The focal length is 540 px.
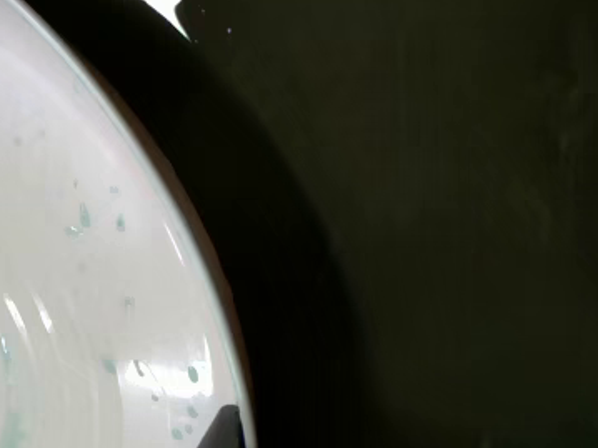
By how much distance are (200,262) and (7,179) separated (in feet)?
0.143

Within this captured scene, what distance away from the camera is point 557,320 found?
84 millimetres

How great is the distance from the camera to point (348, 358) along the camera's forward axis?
0.094 metres

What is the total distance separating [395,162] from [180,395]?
5.8 cm

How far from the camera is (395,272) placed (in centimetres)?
8.9

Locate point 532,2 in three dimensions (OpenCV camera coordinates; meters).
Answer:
(0.031, -0.030, 0.076)

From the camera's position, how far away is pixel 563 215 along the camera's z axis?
0.265 ft

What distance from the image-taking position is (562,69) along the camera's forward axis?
0.252 feet

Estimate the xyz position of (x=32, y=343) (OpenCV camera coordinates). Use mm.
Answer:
(-55, 25, 107)

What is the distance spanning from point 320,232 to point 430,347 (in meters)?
0.026

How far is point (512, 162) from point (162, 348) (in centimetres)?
6.7

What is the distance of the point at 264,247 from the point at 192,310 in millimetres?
17

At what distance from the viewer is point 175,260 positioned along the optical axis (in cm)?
9.4

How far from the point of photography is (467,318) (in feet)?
0.288

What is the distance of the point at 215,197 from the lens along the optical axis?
93 mm

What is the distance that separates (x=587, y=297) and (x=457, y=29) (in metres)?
0.043

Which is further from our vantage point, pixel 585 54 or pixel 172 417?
pixel 172 417

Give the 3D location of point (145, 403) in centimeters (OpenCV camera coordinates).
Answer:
(-3.0, 3.5, 10.3)

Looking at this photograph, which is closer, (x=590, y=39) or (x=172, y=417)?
(x=590, y=39)

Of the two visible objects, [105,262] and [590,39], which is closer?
[590,39]

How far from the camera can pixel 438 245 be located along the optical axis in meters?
0.086
